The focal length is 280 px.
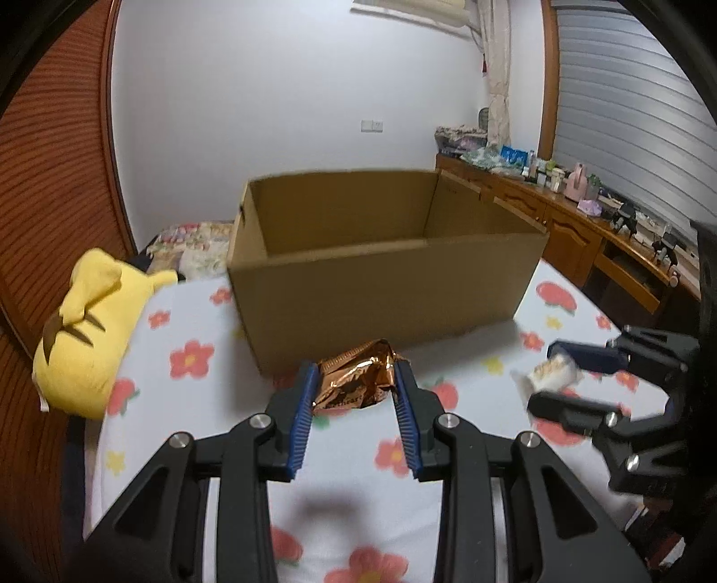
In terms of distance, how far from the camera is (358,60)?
140.8 cm

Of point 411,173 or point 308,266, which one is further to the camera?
point 411,173

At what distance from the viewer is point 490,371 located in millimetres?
250

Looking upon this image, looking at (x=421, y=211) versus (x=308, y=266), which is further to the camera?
(x=421, y=211)

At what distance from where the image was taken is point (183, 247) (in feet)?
3.16

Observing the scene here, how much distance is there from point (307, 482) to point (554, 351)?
194mm

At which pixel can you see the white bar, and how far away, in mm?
(553, 372), 125 mm

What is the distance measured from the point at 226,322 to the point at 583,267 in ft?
4.78

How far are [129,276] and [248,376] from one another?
0.48m

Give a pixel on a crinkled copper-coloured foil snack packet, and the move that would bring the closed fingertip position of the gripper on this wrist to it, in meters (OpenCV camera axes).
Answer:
(356, 379), offset (0.000, -0.002, -0.023)

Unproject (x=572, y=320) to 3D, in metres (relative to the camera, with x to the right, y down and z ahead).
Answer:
(0.314, 0.034, 0.309)

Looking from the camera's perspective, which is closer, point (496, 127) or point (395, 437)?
point (395, 437)

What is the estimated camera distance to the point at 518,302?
0.29 metres

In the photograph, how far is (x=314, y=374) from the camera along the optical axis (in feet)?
0.35

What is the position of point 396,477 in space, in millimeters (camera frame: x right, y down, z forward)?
(30, 133, 171)

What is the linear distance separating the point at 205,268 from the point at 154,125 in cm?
141.6

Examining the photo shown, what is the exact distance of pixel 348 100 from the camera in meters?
1.59

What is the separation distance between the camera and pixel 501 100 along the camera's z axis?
1.44m

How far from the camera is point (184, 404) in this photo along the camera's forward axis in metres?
0.20

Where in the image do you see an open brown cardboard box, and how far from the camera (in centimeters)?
(390, 273), 19.8 centimeters
